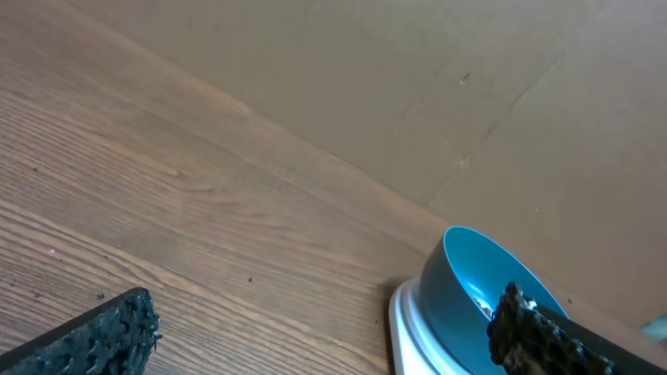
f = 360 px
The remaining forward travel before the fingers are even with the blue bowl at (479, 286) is 0.257 m.
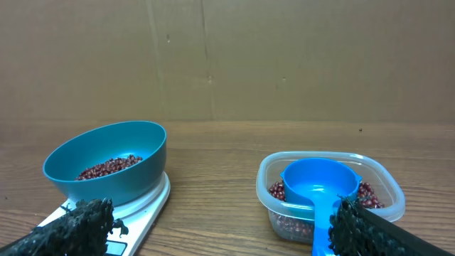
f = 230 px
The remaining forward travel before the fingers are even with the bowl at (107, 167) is 0.241 m.
